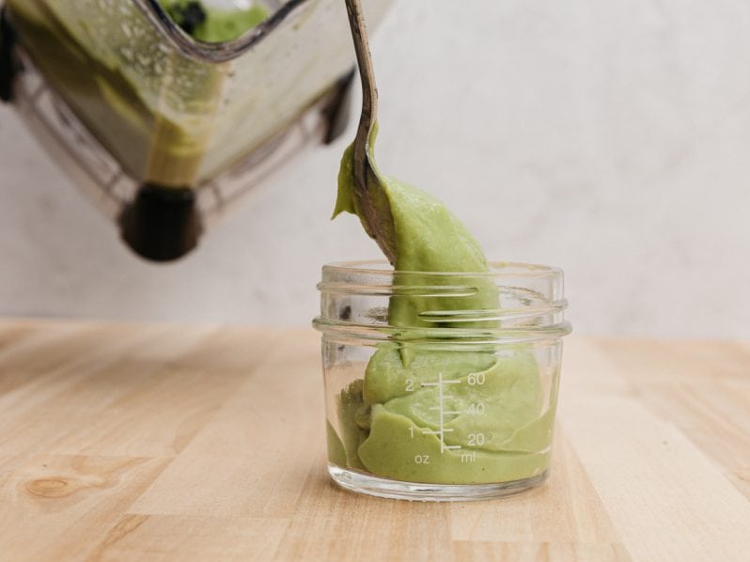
Width of the small glass jar at (441,377) please.
a: 6 centimeters
b: 9 centimeters
c: 13 centimeters
a
Measure the jar rim at (435,305) for me, longest side.
a: 28 centimeters
b: 7 centimeters
c: 13 centimeters
b
Estimate the distance that separates the small glass jar at (441,377) and the jar rim at (435,305).
a: 2 centimeters
b: 6 centimeters
c: 4 centimeters
a
